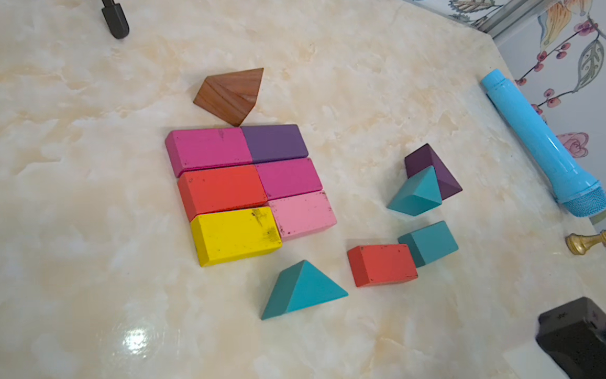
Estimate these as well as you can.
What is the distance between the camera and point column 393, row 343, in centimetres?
29.8 centimetres.
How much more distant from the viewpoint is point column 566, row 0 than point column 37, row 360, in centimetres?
61.9 centimetres.
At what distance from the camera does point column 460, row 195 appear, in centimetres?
46.4 centimetres.
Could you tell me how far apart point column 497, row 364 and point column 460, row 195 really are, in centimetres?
17.3 centimetres.
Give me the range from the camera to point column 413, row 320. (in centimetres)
32.5 centimetres.
